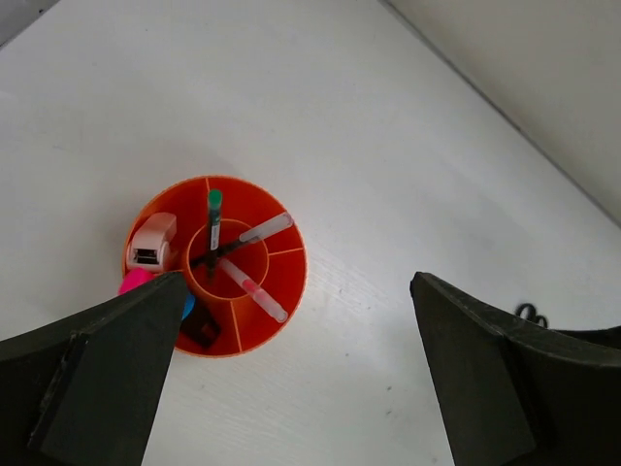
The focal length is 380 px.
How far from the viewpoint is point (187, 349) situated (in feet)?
0.944

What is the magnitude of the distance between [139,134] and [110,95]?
48mm

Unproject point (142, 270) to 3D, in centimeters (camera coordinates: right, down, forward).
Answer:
(-12.4, 2.3, 27.4)

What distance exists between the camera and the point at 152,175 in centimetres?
38.6

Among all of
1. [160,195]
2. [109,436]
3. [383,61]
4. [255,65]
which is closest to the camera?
[109,436]

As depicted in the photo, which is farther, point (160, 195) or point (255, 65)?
point (255, 65)

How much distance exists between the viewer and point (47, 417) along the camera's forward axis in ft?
0.242

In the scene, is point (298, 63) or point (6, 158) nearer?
point (6, 158)

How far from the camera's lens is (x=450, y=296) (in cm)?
11.2

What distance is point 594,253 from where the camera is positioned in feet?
2.202

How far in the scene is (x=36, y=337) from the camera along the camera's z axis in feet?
0.275

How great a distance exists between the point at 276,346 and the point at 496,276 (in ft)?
1.154

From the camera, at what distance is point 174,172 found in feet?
1.296

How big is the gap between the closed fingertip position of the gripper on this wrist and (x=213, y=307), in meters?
0.176

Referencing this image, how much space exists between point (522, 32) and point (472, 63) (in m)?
0.084

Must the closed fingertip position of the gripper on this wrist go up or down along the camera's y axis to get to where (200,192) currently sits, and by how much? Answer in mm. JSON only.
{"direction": "up", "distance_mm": 56}

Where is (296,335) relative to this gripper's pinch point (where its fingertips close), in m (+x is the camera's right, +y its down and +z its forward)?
(-0.013, 0.090, 0.267)

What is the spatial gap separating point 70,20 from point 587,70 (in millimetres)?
660

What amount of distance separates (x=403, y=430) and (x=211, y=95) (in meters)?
0.450

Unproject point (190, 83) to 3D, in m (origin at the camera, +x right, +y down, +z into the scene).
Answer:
(-0.137, -0.172, 0.420)

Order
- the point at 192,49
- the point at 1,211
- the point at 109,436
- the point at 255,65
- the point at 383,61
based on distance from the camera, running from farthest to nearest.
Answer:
1. the point at 383,61
2. the point at 255,65
3. the point at 192,49
4. the point at 1,211
5. the point at 109,436

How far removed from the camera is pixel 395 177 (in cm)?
51.5

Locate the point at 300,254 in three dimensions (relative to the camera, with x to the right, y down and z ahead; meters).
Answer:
(-0.011, 0.014, 0.335)

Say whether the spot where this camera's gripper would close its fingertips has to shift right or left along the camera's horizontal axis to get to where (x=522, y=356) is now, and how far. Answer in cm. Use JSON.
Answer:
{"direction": "right", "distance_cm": 4.6}

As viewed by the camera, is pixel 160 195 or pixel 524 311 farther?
pixel 524 311

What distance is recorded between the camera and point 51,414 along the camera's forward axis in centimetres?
7.5

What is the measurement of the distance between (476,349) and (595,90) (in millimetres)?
648
